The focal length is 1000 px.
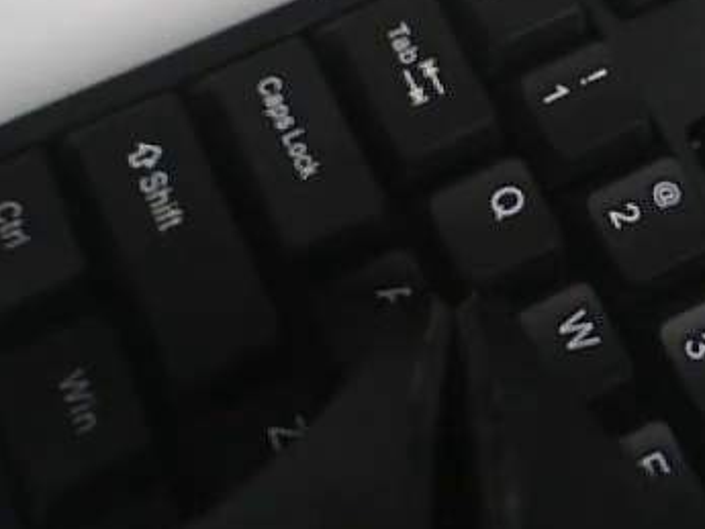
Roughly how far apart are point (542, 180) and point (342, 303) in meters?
0.031

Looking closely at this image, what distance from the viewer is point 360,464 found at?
0.263 ft

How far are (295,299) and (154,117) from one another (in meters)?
0.031

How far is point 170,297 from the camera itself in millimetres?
131

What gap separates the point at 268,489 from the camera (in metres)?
0.077

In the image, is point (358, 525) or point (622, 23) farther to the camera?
point (622, 23)

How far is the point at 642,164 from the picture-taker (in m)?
0.131

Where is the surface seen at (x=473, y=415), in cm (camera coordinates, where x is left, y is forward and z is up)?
(-1.1, 9.2, -1.3)

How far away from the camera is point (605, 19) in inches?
5.41

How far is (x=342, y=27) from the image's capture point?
0.452ft

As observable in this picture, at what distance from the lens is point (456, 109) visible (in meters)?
0.133

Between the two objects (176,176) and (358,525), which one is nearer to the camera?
(358,525)

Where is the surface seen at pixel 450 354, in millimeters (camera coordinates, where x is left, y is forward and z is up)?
(-10, 102, -9)

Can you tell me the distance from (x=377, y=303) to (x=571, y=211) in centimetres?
2.8

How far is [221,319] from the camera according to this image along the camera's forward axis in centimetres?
13.0

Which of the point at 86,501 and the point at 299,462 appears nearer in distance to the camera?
the point at 299,462

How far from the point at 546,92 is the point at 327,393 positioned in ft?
0.160

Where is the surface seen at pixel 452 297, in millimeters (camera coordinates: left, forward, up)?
(-13, 129, -4)

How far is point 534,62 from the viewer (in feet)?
0.444

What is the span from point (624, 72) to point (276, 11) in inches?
1.96

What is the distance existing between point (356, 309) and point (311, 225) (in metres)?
0.012
